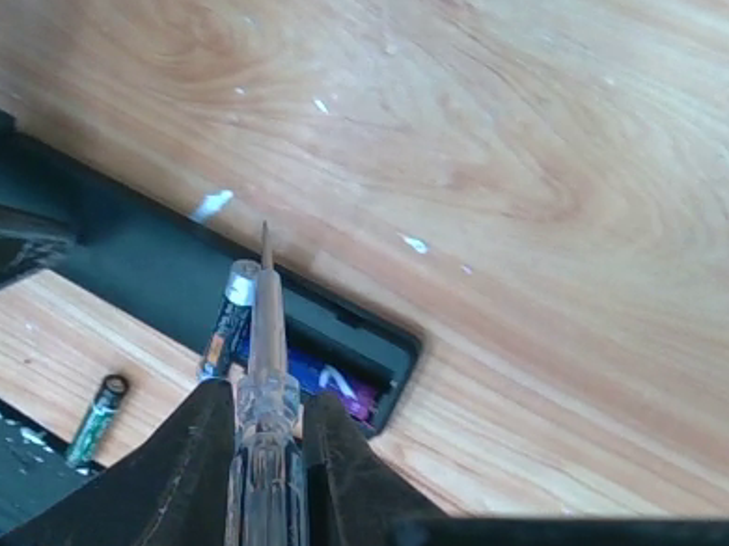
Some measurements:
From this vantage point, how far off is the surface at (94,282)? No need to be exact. about 253mm
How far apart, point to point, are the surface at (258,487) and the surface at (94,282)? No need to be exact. about 160mm
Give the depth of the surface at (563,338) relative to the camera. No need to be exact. about 222mm
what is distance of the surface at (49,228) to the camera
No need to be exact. about 225mm
